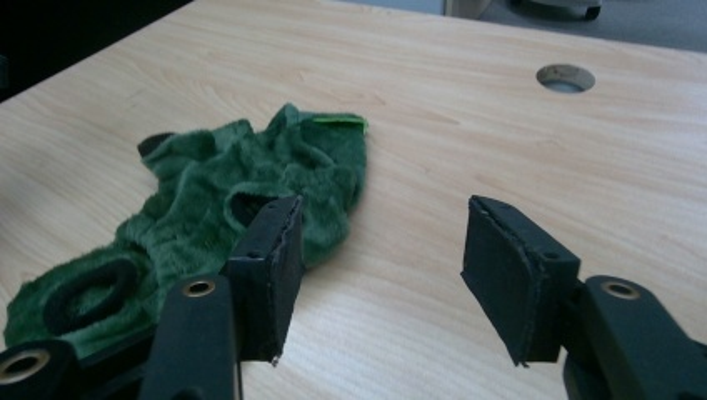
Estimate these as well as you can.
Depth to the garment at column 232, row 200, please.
24.4 cm
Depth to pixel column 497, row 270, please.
8.4 cm
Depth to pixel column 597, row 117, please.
29.4 cm
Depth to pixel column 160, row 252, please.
22.2 cm
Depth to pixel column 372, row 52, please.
40.4 cm
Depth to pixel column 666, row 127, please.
27.8 cm
